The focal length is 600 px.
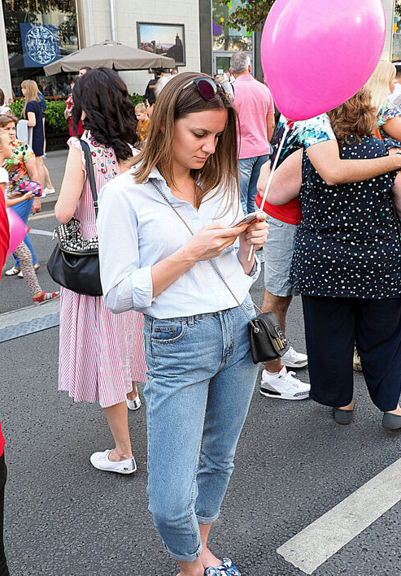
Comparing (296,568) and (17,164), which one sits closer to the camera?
(296,568)

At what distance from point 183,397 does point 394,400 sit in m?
1.72

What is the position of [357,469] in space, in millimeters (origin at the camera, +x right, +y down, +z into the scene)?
(774, 898, 2947)

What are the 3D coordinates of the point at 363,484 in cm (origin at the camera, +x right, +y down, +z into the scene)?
(78, 93, 283)

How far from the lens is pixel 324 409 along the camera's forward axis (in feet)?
11.6

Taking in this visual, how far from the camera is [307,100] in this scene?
2190 millimetres

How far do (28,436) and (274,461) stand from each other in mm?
1365

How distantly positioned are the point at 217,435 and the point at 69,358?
1.05m

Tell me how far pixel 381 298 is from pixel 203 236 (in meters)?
1.47

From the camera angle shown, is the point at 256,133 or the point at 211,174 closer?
the point at 211,174

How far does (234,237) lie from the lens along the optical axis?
1.88m

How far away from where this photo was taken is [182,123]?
6.15ft

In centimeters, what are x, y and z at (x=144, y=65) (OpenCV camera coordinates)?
(-127, -504, 1367)

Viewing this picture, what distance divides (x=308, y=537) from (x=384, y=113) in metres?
2.78

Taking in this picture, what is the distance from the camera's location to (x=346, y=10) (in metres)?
2.13

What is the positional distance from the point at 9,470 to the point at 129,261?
174 centimetres

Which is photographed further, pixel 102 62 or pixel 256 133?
pixel 102 62

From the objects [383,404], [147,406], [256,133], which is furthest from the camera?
[256,133]

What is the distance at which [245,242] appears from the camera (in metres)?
2.05

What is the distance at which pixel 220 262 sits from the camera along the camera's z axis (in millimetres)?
2004

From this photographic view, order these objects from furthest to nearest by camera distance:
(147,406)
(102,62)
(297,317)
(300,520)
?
1. (102,62)
2. (297,317)
3. (300,520)
4. (147,406)

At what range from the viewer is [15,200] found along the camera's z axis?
441 centimetres

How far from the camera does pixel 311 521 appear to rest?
2597 millimetres
